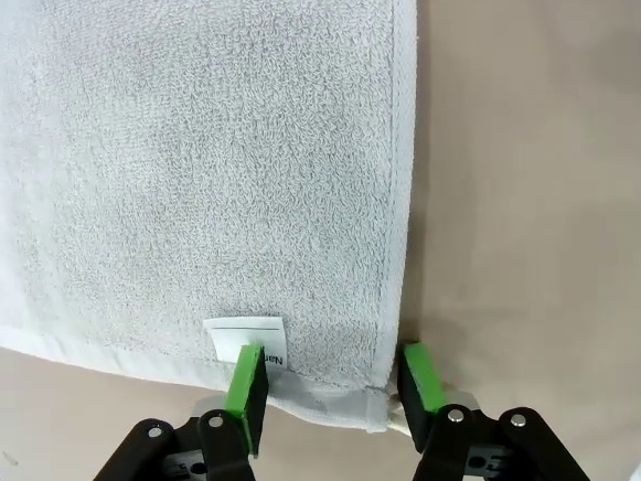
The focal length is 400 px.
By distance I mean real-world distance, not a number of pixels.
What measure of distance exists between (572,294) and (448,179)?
2.64 inches

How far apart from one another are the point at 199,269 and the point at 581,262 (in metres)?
0.144

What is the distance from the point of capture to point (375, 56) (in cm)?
11.5

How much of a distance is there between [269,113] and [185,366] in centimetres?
11.4

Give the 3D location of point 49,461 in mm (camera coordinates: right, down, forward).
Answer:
(-219, 172, 230)

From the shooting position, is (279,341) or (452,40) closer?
(452,40)

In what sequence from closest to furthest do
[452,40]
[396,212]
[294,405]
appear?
1. [452,40]
2. [396,212]
3. [294,405]

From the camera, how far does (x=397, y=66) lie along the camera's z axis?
115 millimetres

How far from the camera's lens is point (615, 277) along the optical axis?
0.125m

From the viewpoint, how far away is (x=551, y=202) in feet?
0.397

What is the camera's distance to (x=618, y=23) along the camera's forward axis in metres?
0.095

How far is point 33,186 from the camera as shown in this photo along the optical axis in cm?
14.7

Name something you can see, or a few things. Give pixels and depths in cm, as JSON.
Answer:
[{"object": "cream towel", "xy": [201, 149], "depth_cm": 13.3}, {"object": "table", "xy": [532, 205], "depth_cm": 12.2}]

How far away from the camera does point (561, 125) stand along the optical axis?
112 mm

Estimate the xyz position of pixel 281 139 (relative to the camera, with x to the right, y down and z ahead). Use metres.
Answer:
(-0.013, -0.033, 0.128)

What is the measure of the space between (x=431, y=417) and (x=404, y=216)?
0.212ft

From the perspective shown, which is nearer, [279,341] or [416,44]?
[416,44]

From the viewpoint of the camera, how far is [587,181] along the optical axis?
0.381 feet
